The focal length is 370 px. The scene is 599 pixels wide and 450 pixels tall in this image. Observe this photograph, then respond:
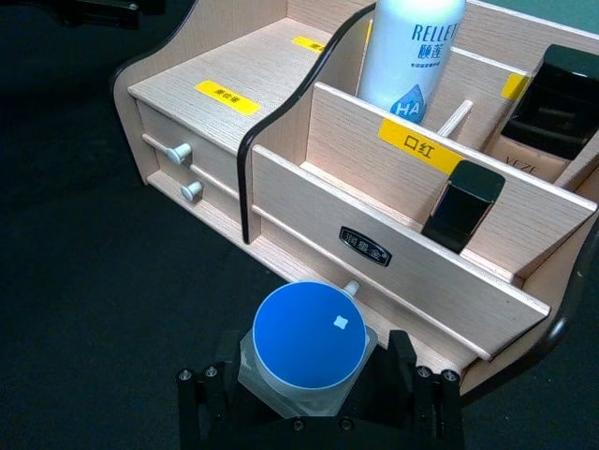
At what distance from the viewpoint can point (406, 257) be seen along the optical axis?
0.579 feet

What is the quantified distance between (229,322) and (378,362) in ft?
0.309

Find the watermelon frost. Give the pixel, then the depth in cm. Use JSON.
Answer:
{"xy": [311, 336], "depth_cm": 17.1}

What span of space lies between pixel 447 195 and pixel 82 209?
10.24 inches

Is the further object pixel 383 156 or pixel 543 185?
pixel 383 156

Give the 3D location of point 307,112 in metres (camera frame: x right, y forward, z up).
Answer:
(0.007, 0.231, 0.071)

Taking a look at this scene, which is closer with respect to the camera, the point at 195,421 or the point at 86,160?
the point at 195,421

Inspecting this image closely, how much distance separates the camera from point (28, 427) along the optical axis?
0.188m

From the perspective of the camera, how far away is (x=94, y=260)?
0.827 feet

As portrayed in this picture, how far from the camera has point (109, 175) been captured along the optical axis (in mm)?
304

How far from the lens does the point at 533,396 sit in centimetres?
21.3

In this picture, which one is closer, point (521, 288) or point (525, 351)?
point (525, 351)

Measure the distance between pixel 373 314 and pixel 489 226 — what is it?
85mm

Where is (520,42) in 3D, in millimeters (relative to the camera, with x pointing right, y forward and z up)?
(146, 238, 119)

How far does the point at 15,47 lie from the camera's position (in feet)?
1.406

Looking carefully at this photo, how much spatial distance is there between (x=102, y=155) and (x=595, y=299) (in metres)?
0.401

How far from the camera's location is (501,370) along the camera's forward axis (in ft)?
0.526

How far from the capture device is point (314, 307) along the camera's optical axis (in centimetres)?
18.0
